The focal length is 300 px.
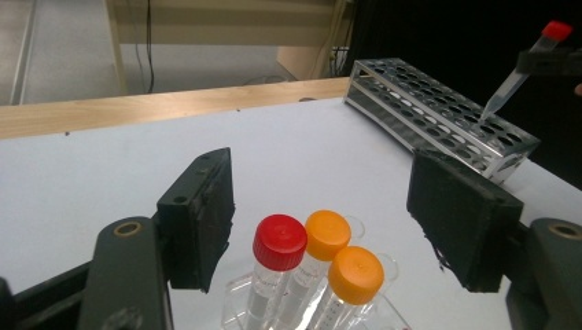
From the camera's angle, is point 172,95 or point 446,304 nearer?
point 446,304

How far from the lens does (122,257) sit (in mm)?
60

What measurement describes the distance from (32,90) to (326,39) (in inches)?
62.45

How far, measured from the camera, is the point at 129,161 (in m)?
0.304

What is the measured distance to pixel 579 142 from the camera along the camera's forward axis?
2.689 ft

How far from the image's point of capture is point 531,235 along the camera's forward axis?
0.062 m

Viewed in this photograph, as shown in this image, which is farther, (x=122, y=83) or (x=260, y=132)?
(x=122, y=83)

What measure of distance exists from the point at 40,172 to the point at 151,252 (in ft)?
0.957

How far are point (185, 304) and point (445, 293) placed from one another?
215mm

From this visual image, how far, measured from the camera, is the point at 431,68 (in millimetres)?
1224

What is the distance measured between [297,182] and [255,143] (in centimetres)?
7.8

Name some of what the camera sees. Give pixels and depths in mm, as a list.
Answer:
- large rack [441, 113]: 373 mm
- red-capped tube [279, 241]: 115 mm

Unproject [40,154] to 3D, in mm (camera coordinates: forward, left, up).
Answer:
(288, 244, 10)

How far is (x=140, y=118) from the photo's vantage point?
0.396 m

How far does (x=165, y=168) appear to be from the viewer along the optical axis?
30.8 cm

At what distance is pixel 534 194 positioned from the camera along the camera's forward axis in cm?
40.1

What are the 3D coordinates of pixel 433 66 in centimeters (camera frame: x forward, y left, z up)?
(121.8, -58.4, 40.5)

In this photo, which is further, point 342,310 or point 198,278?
point 342,310
